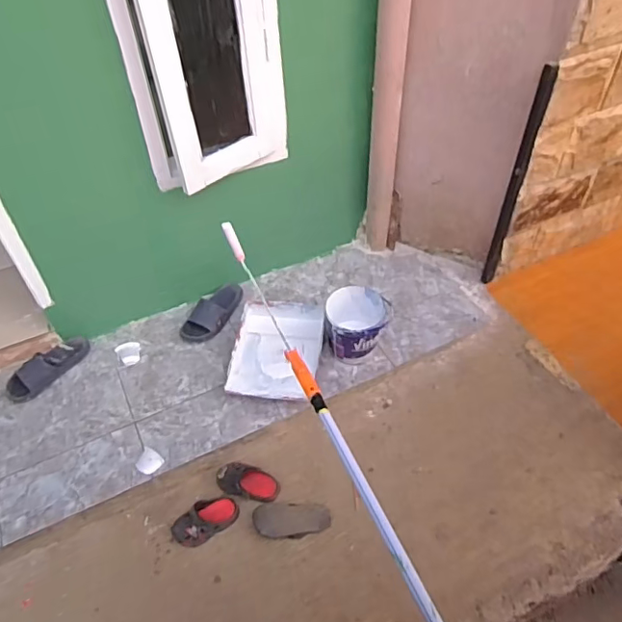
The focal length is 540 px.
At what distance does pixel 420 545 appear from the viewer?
54.54 inches

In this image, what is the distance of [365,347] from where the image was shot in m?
1.644

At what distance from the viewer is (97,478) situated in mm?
1432

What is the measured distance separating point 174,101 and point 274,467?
100.3 centimetres

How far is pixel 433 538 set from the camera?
4.511 feet

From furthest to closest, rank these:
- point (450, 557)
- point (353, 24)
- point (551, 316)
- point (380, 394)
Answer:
point (551, 316) > point (380, 394) > point (353, 24) > point (450, 557)

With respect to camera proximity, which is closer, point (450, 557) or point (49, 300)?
point (450, 557)

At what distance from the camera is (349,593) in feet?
4.312

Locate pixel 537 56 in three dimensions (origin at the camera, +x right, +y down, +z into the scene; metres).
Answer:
(0.589, -0.661, 1.404)

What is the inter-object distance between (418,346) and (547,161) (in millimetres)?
677

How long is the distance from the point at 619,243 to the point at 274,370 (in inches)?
54.16

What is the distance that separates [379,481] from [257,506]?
346 millimetres

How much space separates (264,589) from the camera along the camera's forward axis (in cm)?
134.0

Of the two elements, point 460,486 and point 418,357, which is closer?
point 460,486

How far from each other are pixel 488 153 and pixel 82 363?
4.614 ft

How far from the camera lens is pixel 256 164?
164.6cm

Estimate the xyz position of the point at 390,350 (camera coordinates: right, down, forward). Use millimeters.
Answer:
(252, 127, 1718)

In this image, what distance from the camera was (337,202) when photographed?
1.895m

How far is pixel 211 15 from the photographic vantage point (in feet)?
4.246

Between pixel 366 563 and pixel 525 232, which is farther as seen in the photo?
pixel 525 232

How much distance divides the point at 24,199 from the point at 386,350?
1116 mm

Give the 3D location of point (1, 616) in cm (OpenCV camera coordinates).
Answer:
(-72.9, 72.0, 127.4)

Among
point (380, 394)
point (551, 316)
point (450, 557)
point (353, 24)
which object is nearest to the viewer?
point (450, 557)
